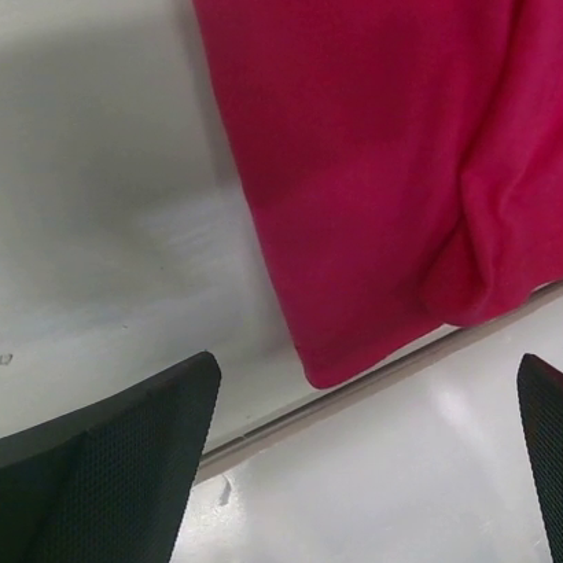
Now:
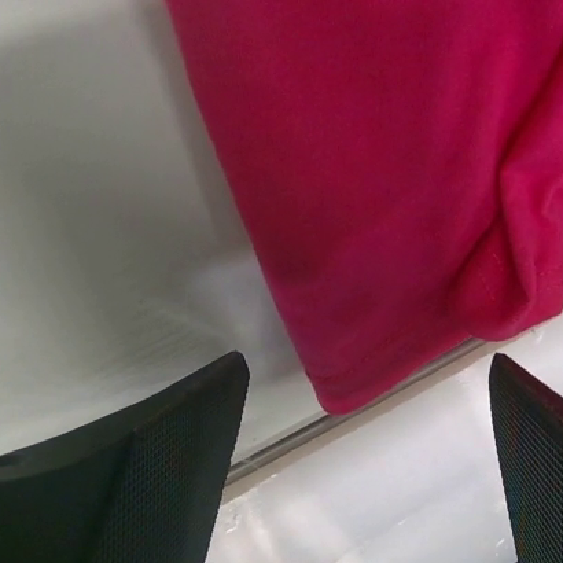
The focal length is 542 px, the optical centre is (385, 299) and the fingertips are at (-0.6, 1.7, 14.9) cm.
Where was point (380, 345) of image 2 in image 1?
[361, 324]
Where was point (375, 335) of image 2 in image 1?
[357, 315]
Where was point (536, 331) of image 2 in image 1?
[503, 330]
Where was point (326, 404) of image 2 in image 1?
[313, 378]
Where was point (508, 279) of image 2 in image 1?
[471, 270]
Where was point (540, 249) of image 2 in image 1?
[498, 247]
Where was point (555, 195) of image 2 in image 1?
[509, 200]
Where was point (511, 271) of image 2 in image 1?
[473, 263]
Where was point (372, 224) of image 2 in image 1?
[353, 214]
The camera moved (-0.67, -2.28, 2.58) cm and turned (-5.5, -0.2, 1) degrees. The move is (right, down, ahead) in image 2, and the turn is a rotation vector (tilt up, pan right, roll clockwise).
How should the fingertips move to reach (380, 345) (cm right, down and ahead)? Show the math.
Match in image 1: (361, 324)
Lens distortion: small
With the camera's turn undone = (361, 324) rotated by (5.5, 0.2, -1) degrees = (363, 272)
Disparity in y = 272 − 345 = -73 px
Pixels from centre = 272 − 299 = -27 px
Depth = (focal length × move down − pixels from centre × move ahead) / disparity = (542 × (-2.28) − (-27) × 2.58) / (-73) = (-1235.76 − (-69.66)) / (-73) = -1166.1 / (-73) = 16.0 cm
Right of the camera = (x − centre x) × depth / focal length = (380 − 385) × 16.0 / 542 = -0.1 cm
Down from the camera = (y − centre y) × depth / focal length = (345 − 299) × 16.0 / 542 = 1.4 cm
Offset = (right, down, depth) − fingertips = (-0.1, 1.4, 16.0) − (-0.6, 1.7, 14.9) = (0.5, -0.3, 1.1) cm
Is that point where the fingertips would close? maybe
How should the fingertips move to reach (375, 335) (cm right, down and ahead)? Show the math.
Match in image 1: (357, 315)
Lens distortion: small
With the camera's turn undone = (357, 315) rotated by (5.5, 0.2, -1) degrees = (359, 263)
Disparity in y = 263 − 335 = -72 px
Pixels from centre = 263 − 299 = -36 px
Depth = (focal length × move down − pixels from centre × move ahead) / disparity = (542 × (-2.28) − (-36) × 2.58) / (-72) = (-1235.76 − (-92.88)) / (-72) = -1142.88 / (-72) = 15.9 cm
Right of the camera = (x − centre x) × depth / focal length = (375 − 385) × 15.9 / 542 = -0.3 cm
Down from the camera = (y − centre y) × depth / focal length = (335 − 299) × 15.9 / 542 = 1.1 cm
Offset = (right, down, depth) − fingertips = (-0.3, 1.1, 15.9) − (-0.6, 1.7, 14.9) = (0.3, -0.6, 1.0) cm
Is that point where the fingertips would close? maybe
